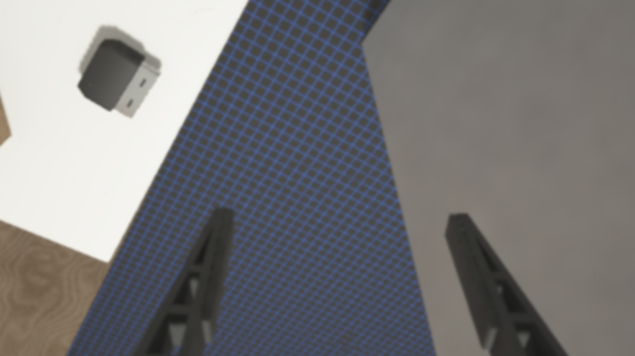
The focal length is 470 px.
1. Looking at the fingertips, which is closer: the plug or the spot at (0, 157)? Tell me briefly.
Looks like the plug.
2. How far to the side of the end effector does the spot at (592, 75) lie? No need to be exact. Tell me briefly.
0.25 m right to line up with the spot at (592, 75).
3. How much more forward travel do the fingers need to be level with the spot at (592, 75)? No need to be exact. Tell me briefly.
0.30 m.
